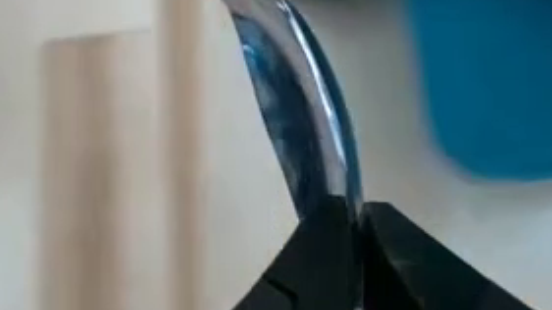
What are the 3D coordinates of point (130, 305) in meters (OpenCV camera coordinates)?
(-0.045, 0.047, 0.205)

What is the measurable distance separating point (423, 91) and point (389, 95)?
1.1 centimetres

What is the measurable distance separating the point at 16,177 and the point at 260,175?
82 millimetres

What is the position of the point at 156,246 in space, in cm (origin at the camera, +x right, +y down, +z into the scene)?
(-3.8, 2.9, 20.7)

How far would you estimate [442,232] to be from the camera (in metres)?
0.195

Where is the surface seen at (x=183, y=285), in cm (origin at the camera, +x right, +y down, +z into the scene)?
(-2.9, 4.0, 20.3)

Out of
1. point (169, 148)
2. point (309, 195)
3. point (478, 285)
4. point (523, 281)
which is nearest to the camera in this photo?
point (478, 285)

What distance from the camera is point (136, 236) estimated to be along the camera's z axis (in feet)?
0.683

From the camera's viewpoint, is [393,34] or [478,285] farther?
[393,34]

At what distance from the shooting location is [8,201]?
216mm

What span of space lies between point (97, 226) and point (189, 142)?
40 mm

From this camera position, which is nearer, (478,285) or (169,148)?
(478,285)

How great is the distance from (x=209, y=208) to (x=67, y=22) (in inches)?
3.27

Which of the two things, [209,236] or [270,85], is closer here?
[270,85]

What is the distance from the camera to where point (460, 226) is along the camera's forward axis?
19.4 centimetres

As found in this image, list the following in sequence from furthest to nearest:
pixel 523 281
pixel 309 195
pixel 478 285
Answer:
pixel 523 281, pixel 309 195, pixel 478 285

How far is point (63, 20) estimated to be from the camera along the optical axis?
223 millimetres

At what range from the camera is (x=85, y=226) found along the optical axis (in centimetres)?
21.1

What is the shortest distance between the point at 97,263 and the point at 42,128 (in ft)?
0.163

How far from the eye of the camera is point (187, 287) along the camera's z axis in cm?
20.3

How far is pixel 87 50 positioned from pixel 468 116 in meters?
0.129

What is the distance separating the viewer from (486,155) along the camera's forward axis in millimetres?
196

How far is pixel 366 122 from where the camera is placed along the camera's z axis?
20.3cm
